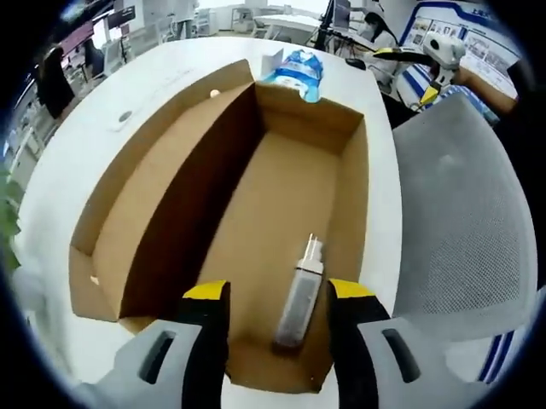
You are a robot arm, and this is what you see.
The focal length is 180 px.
<question>Roughly how far is the bottle at x=300, y=294 from the open shoe box at x=290, y=196 in the actual scene (cm)? Leave out the unit.</question>
<answer>12.0</answer>
<question>Roughly how far is the spot at x=138, y=221 from the spot at x=345, y=95 in the actual scene (cm)? Leave out the unit.</question>
<answer>49.1</answer>
<question>Roughly how far is the spot at x=345, y=267 from the spot at x=315, y=151 in the actual scene (cm)? Leave out the unit.</question>
<answer>18.9</answer>
<question>Roughly how far is the spot at x=186, y=159 from the spot at x=264, y=123 in the actual scene (cm)? Leave out the unit.</question>
<answer>15.9</answer>
<question>I'm checking: the bottle at x=300, y=294 further than 30 cm from the camera?</question>
<answer>no</answer>
